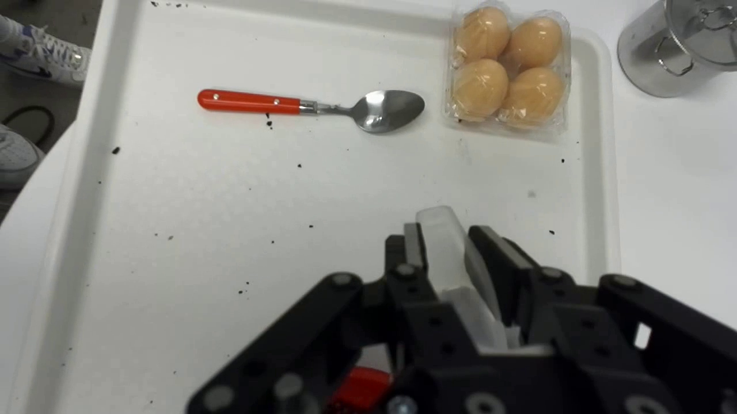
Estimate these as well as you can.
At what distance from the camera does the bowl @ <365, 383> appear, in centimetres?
Depth: 30.4 centimetres.
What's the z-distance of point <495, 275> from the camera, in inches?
I'd estimate 5.8 inches.
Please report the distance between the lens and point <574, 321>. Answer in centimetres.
Somewhere near 9.8 centimetres.
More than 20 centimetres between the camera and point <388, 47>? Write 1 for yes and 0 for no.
1
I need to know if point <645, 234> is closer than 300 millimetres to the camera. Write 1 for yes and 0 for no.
0
